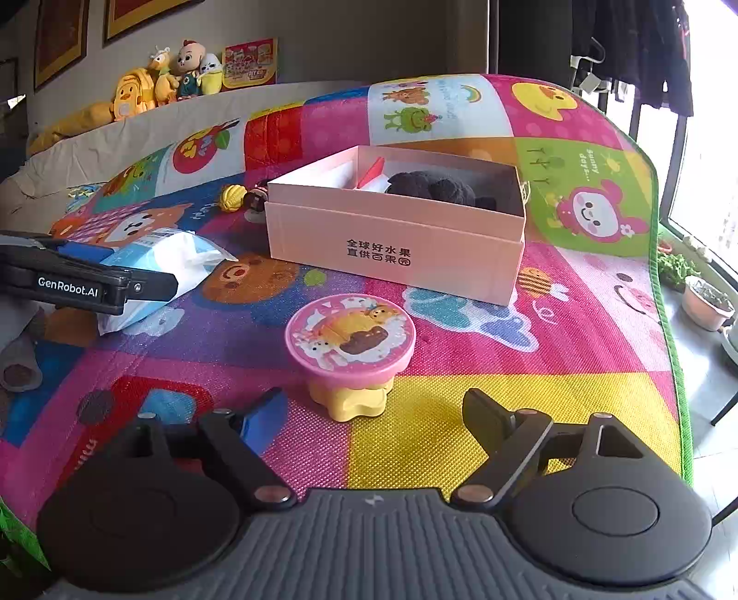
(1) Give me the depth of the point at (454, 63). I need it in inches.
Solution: 26.6 in.
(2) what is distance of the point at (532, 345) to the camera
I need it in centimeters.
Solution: 20.6 cm.
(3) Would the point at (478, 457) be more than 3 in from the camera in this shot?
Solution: Yes.
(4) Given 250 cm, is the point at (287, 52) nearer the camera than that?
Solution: Yes.
